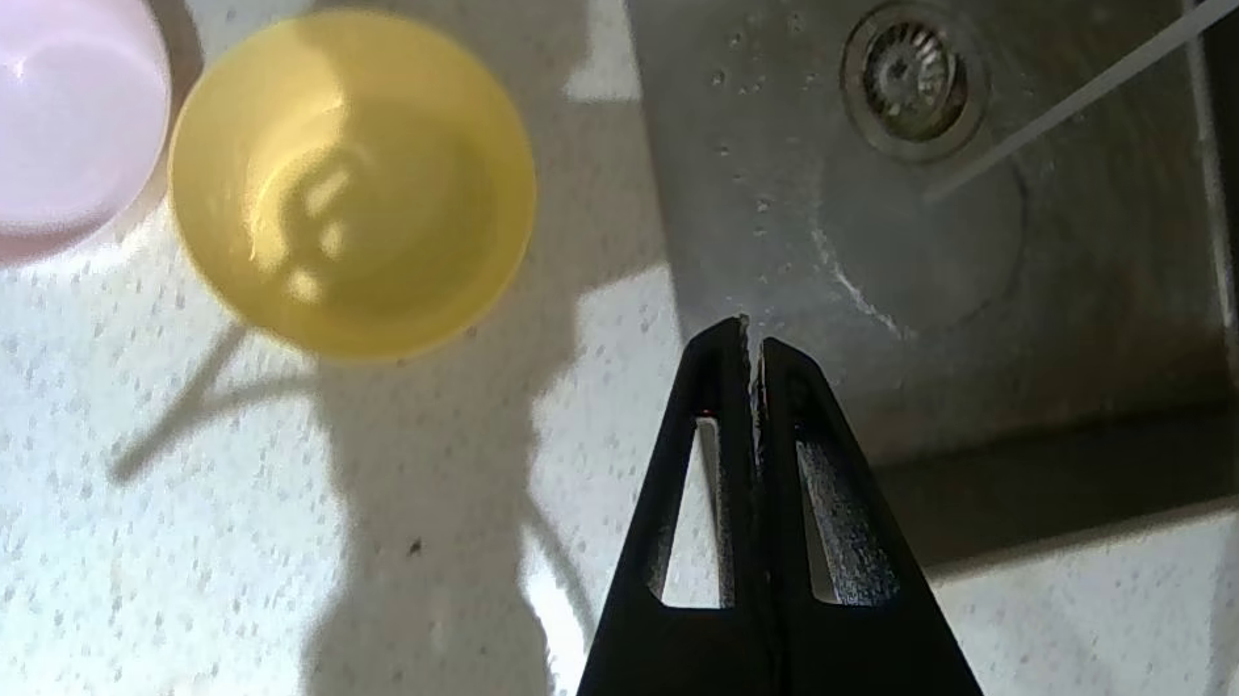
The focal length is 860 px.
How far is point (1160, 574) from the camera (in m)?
0.411
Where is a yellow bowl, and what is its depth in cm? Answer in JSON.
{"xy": [351, 170], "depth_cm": 33.2}
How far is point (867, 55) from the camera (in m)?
0.629
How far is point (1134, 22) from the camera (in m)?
0.665
